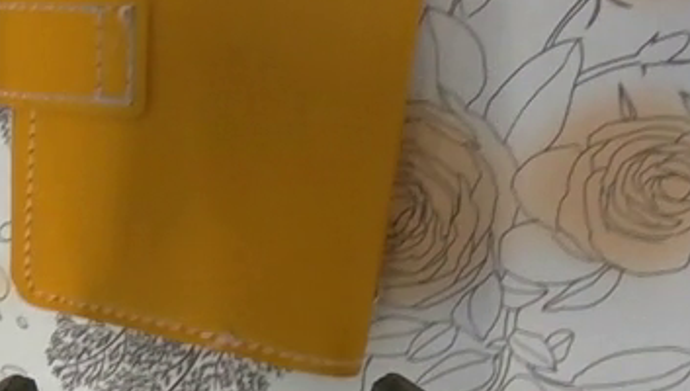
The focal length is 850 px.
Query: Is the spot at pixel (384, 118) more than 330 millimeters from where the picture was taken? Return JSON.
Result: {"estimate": false}
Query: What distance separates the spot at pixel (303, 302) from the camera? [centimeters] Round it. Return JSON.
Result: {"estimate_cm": 15}
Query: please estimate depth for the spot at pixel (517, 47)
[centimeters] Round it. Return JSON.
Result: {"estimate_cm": 15}
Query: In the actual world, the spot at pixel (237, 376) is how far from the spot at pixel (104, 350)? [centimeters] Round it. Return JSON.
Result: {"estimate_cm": 3}
